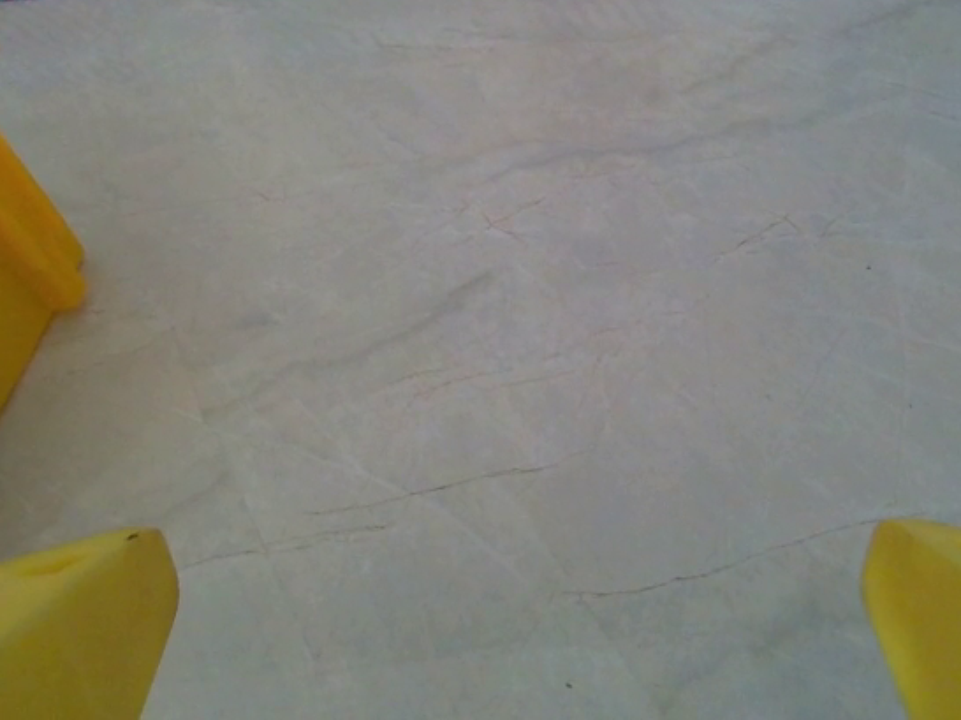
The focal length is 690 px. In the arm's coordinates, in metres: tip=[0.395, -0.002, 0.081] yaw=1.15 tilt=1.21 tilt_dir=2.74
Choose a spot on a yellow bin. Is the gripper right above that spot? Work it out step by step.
Yellow bin: pixel (14, 252)
Spot straight below the gripper: (533, 693)
Offset right in the picture ≈ -0.143 m
Offset up in the picture ≈ 0.104 m
Picture right, in the arm's axes = (cos(yaw), sin(yaw)) = (cos(1.15), sin(1.15)) = (0.408, 0.913)
Picture up, in the arm's axes = (-sin(yaw), cos(yaw)) = (-0.913, 0.408)
Move = offset right × picture right + offset up × picture up = -0.143 × (0.408, 0.913) + 0.104 × (-0.913, 0.408) = (-0.153, -0.088) m
Target = tip + move = (0.395, -0.002) + (-0.153, -0.088) = (0.242, -0.090) m
Length of the move = √((-0.153)² + (-0.088)²) = 0.177 m
Lined up (within 0.02 m)? 0.177 ≥ 0.02, so no
